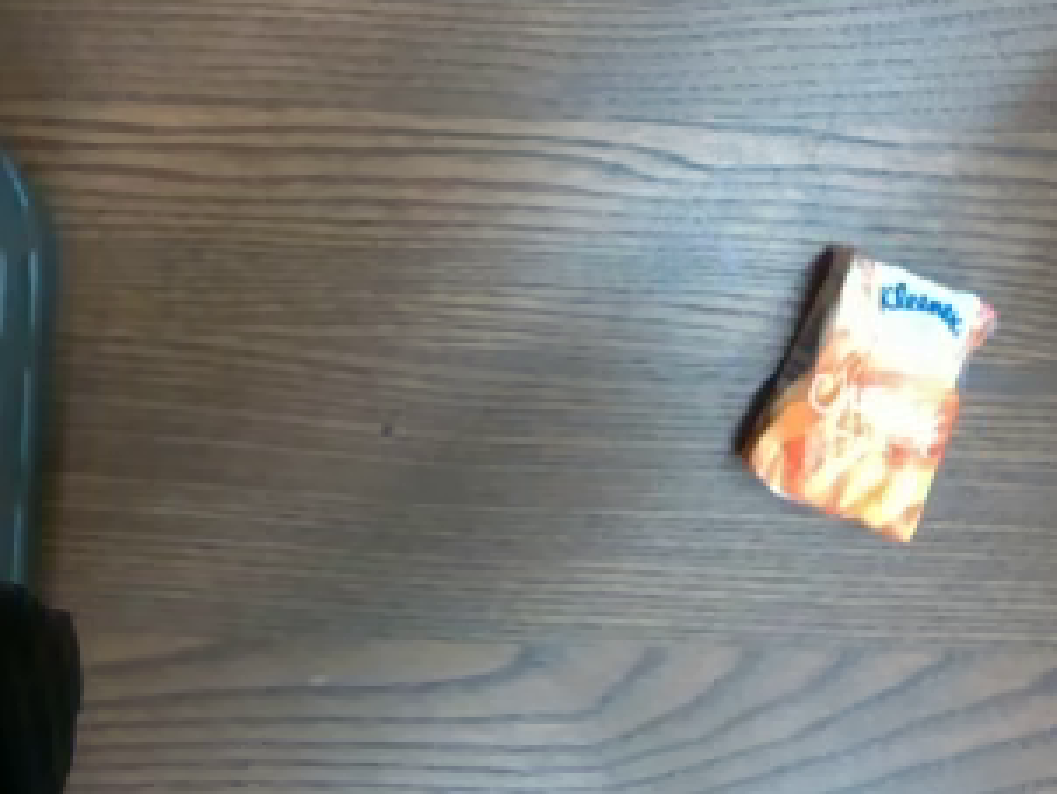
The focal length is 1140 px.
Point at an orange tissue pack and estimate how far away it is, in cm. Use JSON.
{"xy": [862, 400], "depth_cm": 32.5}
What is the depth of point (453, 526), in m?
0.352
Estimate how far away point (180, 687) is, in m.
0.349
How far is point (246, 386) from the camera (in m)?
0.349
